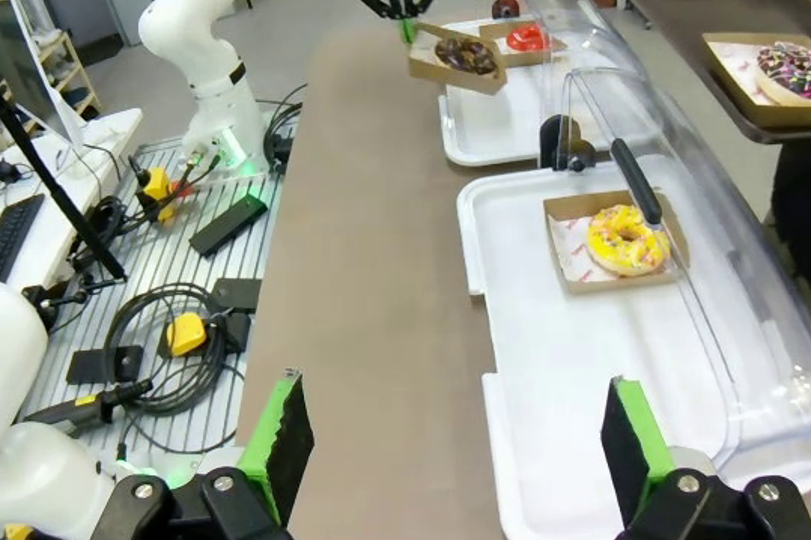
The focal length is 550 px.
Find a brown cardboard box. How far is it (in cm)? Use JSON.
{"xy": [425, 65], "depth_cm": 71.6}
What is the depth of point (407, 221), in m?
0.692
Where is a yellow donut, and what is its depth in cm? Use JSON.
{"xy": [626, 245], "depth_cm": 56.7}
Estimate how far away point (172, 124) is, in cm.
279.1
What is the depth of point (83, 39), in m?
3.827
